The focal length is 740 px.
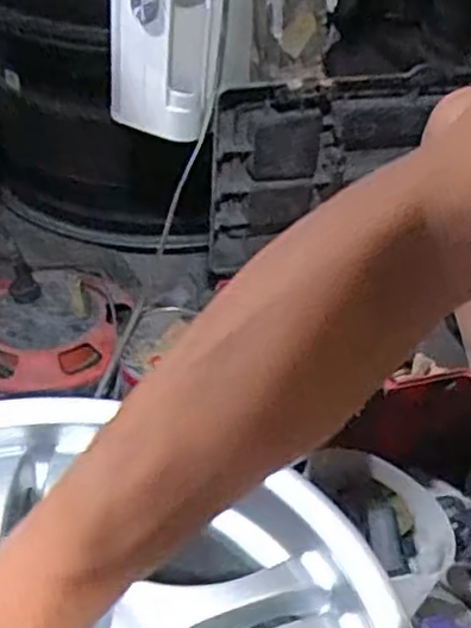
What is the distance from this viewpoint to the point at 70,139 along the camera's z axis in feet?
3.26

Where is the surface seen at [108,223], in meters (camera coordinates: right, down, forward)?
(-0.175, -0.126, 1.069)

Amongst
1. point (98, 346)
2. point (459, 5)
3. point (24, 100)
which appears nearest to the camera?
point (98, 346)

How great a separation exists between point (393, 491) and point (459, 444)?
0.16 metres

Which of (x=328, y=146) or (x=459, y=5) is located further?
(x=459, y=5)

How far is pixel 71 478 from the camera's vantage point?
0.30 m

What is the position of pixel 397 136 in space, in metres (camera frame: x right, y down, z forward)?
(0.167, -0.182, 0.760)

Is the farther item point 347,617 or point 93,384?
point 93,384

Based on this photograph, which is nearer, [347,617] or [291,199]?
[347,617]

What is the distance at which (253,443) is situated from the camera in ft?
0.98

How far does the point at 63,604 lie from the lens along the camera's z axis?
27.9cm

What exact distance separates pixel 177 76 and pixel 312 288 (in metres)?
0.51

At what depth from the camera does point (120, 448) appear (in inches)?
11.64

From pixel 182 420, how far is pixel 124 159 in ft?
2.46

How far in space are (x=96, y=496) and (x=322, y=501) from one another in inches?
8.47

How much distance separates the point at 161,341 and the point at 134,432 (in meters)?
0.43

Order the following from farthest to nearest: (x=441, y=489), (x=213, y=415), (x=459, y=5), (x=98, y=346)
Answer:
(x=459, y=5)
(x=98, y=346)
(x=441, y=489)
(x=213, y=415)

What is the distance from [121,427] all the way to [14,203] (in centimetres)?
86.4

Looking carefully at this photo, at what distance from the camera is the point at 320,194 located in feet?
2.53

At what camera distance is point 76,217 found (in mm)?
1080

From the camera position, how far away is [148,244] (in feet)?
3.47

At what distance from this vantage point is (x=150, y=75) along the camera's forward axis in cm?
67.0

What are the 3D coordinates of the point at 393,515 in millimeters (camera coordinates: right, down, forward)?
(150, 192, 685)
